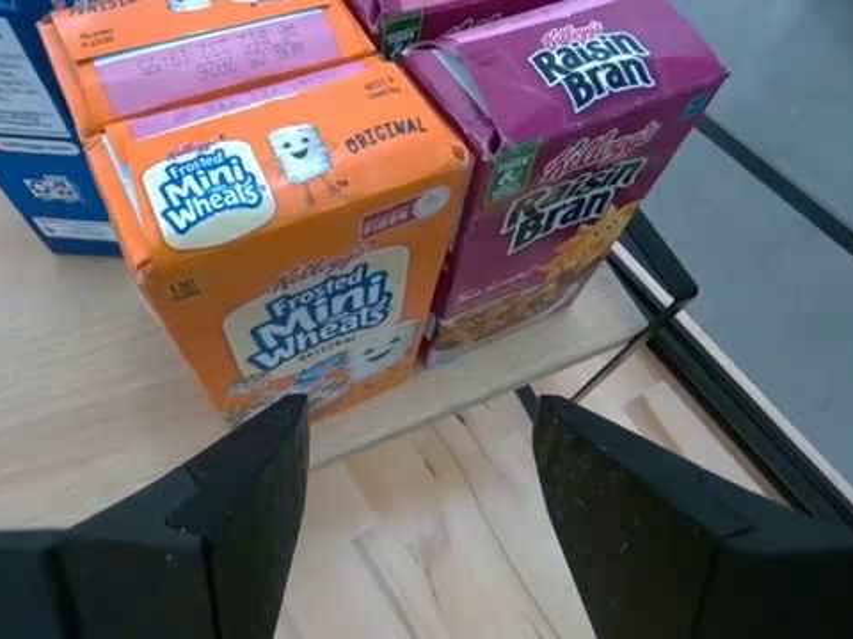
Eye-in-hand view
> Compared with the jaws, is the orange boxes seen at column 276, row 231 on the left or the right?
A. right B. left
B
> Along the direction of approach, how far does the orange boxes seen at column 276, row 231 lie ahead of the tips?
19mm
> Based on the hand-eye camera, up or down to aim at the orange boxes seen at column 276, row 231?
A. up B. down
A
